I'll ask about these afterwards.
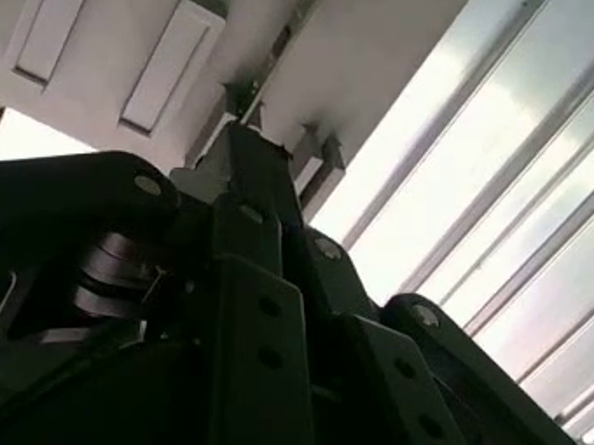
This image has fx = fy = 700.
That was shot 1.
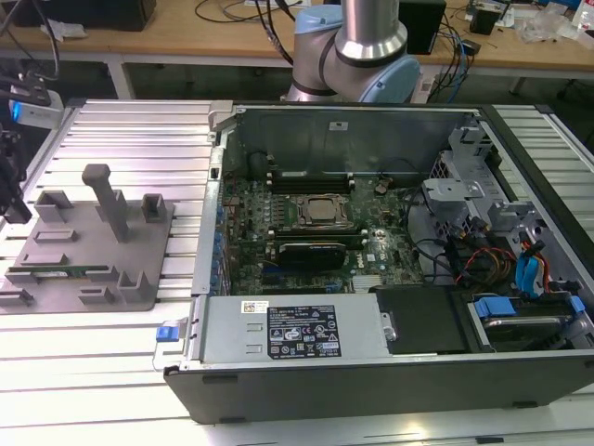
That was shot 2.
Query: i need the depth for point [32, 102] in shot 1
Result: 0.257 m
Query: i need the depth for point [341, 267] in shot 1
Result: 0.131 m
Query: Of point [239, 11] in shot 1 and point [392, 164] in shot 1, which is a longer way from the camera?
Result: point [392, 164] in shot 1
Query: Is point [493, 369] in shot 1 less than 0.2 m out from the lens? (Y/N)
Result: Y
